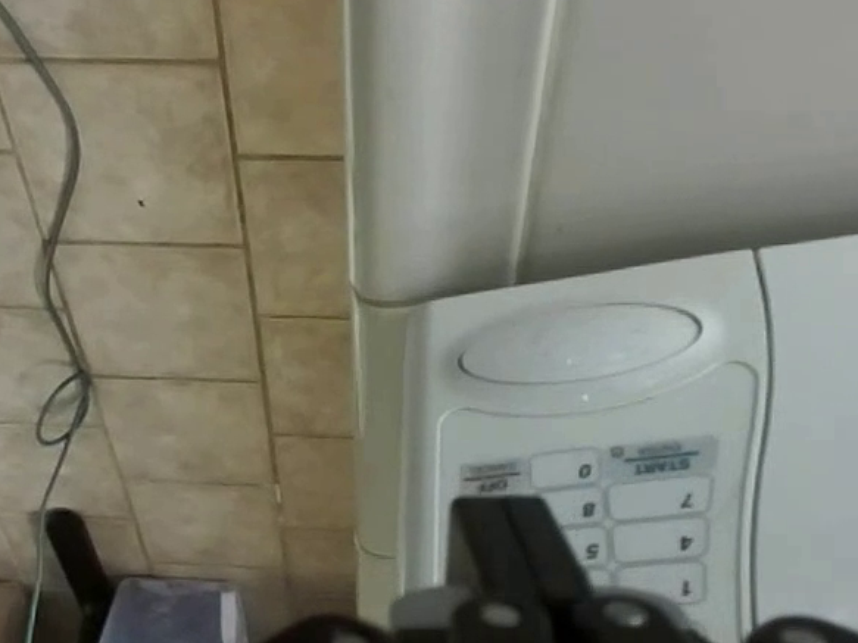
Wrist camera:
Question: How long is it, the oval door button (centimetres)?
Answer: About 6.3 cm

